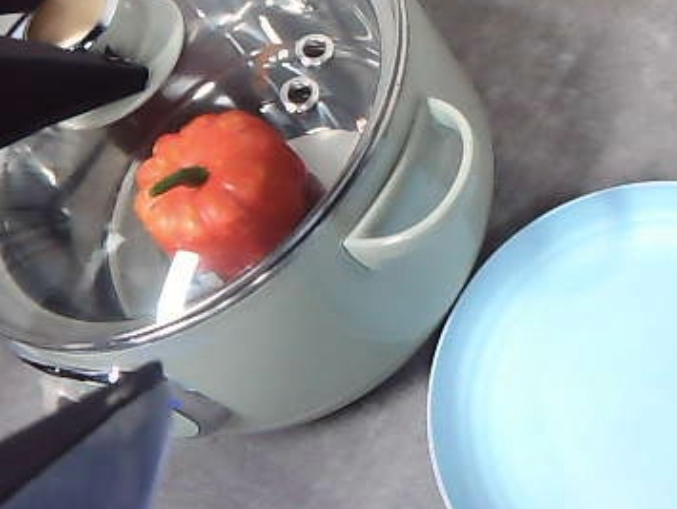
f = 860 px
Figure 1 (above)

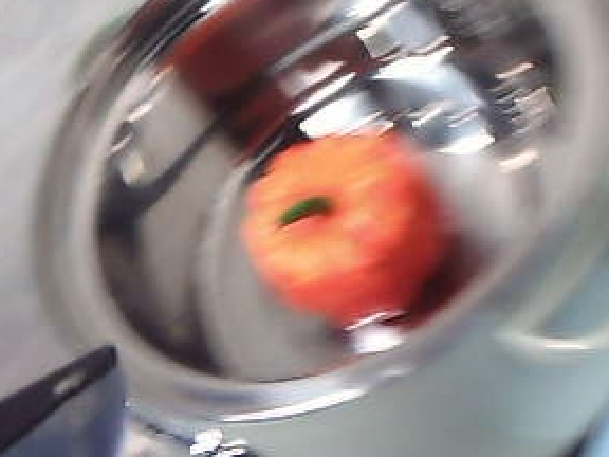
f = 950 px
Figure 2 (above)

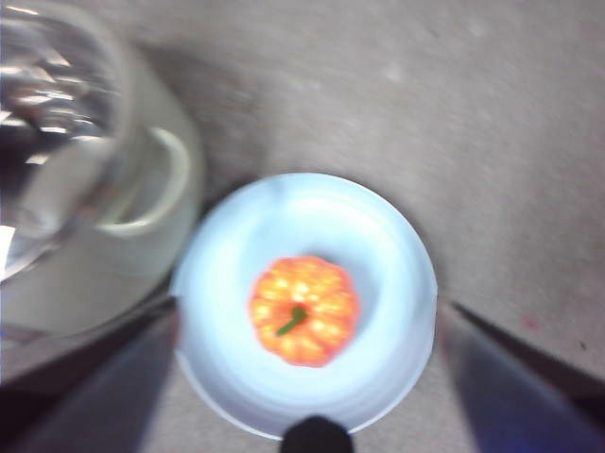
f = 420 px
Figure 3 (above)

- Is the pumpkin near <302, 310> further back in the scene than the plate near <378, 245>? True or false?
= False.
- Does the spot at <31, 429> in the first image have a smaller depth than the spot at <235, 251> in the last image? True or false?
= True.
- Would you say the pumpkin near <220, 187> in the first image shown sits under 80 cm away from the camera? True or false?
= True.
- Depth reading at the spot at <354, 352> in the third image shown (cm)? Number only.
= 32.4
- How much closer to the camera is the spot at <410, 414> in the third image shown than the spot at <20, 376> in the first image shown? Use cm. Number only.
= 24.8
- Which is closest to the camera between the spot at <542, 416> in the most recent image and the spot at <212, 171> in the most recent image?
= spot at <542, 416> in the most recent image
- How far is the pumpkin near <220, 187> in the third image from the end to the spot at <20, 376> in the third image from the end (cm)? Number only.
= 23.0
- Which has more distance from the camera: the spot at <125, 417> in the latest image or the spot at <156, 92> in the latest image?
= spot at <156, 92> in the latest image
